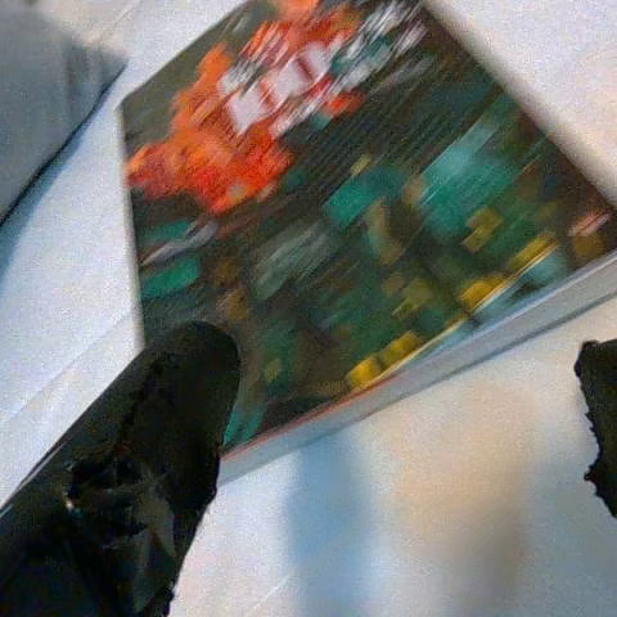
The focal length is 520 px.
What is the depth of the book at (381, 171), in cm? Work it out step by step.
True size ≈ 14.4 cm
Opposite edges: (137, 289), (524, 103)
Size in the image = √((524 - 137)² + (289 - 103)²) = 429 px
Distance = focal length · true size / size in the image = 520 · 14.4 / 429 = 17.5 cm
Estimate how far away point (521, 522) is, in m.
0.120
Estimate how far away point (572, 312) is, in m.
0.134
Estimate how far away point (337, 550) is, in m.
0.133
